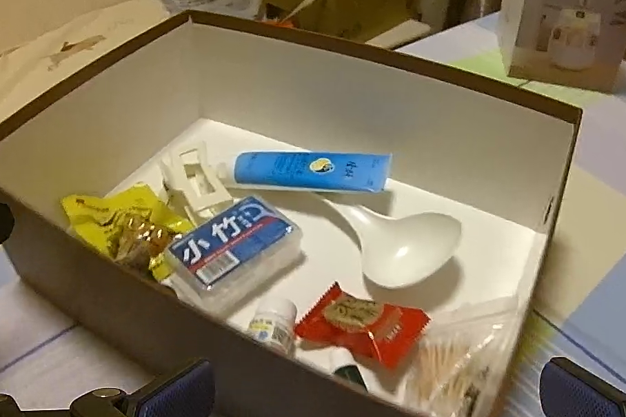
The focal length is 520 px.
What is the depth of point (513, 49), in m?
0.541
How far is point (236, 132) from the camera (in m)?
0.468
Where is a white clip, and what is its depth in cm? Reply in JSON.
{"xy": [192, 178], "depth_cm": 39.7}
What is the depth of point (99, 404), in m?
0.082
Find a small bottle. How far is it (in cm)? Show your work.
Location: (274, 323)
Endpoints: (254, 311), (294, 330)
Span in the image = sqrt((294 - 254)^2 + (330 - 311)^2) = 44 px
Actual span ≈ 2.7 cm
Distance = focal length * actual span / span in the image = 520 * 2.7 / 44 = 31.9 cm
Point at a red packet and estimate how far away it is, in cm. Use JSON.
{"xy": [364, 323], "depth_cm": 29.5}
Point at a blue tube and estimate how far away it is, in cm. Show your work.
Location: (312, 171)
Endpoints: (233, 167), (389, 174)
Span in the image = sqrt((389 - 233)^2 + (174 - 167)^2) = 156 px
Actual span ≈ 12.0 cm
Distance = focal length * actual span / span in the image = 520 * 12.0 / 156 = 40.0 cm
